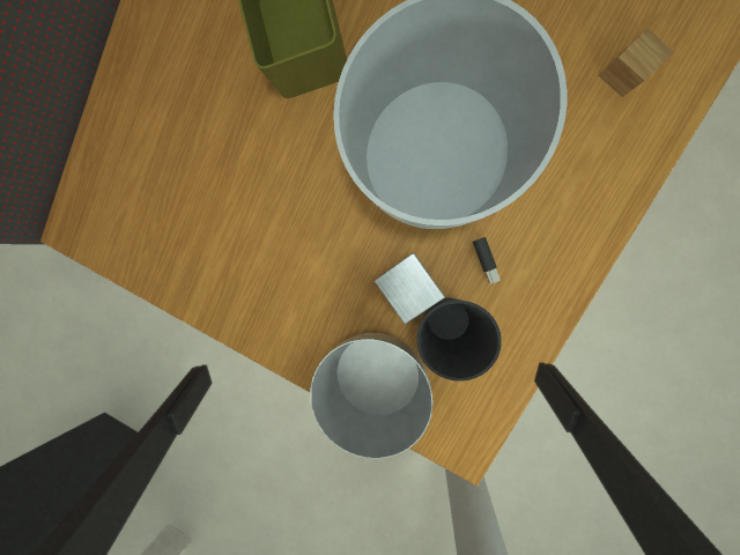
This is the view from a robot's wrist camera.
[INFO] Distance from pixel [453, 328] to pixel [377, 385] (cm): 12.1
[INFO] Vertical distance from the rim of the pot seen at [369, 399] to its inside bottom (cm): 6.7
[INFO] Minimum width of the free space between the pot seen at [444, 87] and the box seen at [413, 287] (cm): 2.5
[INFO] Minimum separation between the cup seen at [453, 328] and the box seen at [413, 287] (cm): 0.6
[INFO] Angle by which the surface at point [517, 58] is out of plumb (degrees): 1
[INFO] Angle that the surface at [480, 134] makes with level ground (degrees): 0
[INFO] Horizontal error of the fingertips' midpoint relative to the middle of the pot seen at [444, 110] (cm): 15.5
